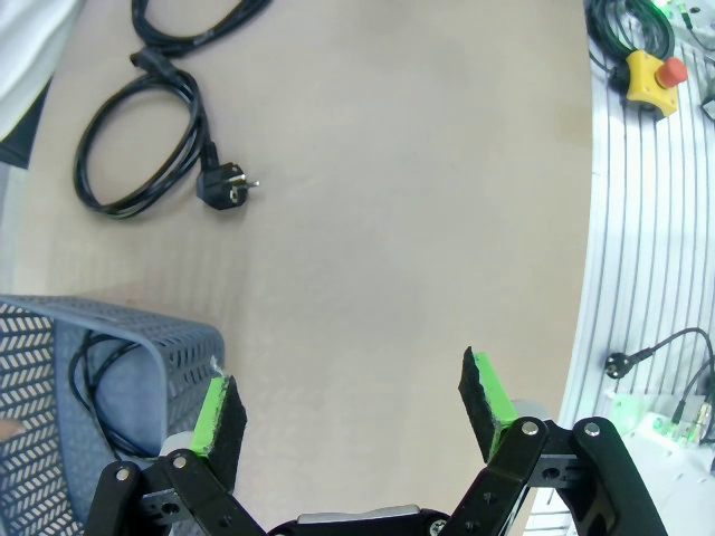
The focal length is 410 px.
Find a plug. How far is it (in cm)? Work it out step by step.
Position in the image: (221, 184)
Endpoints: (209, 204), (239, 166)
Apparent size = sqrt((239 - 209)**2 + (204 - 166)**2) = 48 px
Real size ~ 3.9 cm
Depth = focal length * real size / apparent size = 410 * 3.9 / 48 = 33.3 cm
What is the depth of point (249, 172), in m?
0.34
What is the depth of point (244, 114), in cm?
33.7
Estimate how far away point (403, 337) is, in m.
0.33
